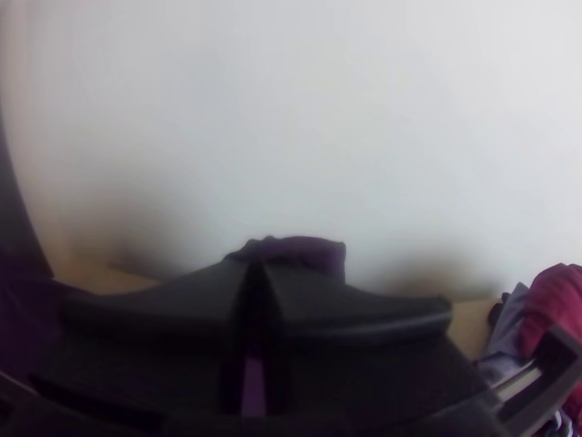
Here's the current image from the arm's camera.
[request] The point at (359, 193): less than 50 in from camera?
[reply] Yes
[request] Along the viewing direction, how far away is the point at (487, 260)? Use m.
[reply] About 0.477 m
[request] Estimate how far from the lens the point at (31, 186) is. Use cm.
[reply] About 85.7 cm
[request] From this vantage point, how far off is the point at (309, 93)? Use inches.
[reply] About 17.0 in
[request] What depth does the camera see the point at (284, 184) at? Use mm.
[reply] About 519 mm
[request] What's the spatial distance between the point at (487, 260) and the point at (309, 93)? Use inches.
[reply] About 19.5 in
